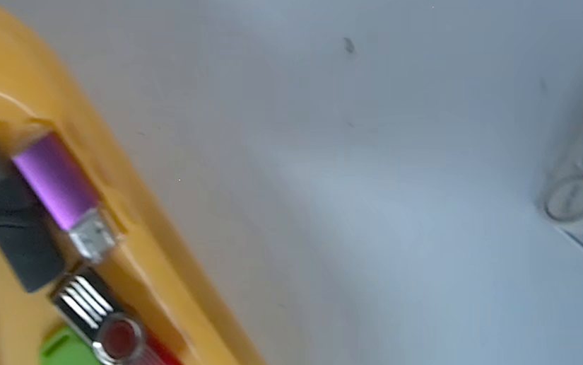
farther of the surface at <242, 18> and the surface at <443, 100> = the surface at <443, 100>
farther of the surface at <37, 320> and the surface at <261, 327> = the surface at <261, 327>
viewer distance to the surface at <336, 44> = 8 inches
